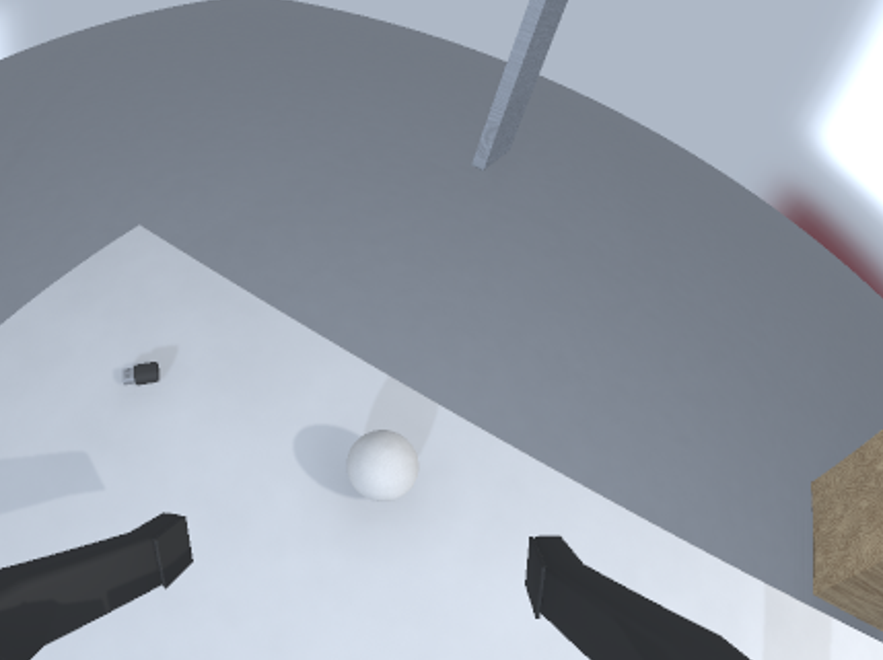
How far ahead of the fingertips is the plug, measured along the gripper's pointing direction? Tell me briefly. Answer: 0.161 meters along the approach axis.
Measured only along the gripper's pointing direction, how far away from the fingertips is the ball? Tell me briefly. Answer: 0.134 meters in the pointing direction.
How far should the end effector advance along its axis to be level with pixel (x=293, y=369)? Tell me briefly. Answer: I'd say 0.211 meters.
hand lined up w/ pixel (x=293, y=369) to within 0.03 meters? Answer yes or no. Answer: No
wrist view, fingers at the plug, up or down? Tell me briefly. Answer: Up, as the camera sees it.
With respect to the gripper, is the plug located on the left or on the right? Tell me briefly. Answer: Left, as far as I can tell.
